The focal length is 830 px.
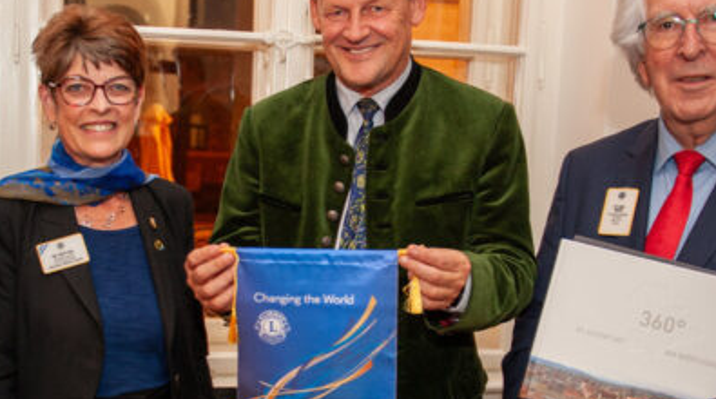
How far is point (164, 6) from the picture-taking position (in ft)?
9.41

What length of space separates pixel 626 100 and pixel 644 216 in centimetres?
139

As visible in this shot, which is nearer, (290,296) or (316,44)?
(290,296)

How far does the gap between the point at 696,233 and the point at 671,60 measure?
0.32 metres

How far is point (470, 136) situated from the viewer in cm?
176

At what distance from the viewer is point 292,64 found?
2.95m

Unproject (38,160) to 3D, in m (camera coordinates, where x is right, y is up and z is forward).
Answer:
(-1.05, 0.13, 2.64)

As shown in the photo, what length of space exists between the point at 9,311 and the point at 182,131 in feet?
4.61

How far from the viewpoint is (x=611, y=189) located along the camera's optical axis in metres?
1.72

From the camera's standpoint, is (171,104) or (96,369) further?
(171,104)

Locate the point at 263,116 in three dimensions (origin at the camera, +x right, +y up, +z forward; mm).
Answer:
(-218, 186, 1901)

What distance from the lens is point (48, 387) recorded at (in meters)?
1.59

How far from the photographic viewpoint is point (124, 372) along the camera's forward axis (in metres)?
1.67

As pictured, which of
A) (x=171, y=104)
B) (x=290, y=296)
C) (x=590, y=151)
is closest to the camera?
(x=290, y=296)

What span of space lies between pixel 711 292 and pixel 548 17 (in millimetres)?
1917

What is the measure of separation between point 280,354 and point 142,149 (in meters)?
1.52

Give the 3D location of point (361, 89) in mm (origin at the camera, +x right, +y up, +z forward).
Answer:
(2, 227, 1785)

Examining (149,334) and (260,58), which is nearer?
(149,334)

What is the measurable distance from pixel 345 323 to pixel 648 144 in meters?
0.71

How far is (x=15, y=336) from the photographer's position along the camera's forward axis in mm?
1603

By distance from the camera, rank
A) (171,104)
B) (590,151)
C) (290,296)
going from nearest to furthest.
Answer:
1. (290,296)
2. (590,151)
3. (171,104)

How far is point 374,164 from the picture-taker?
176 centimetres

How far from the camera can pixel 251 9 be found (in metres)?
2.98
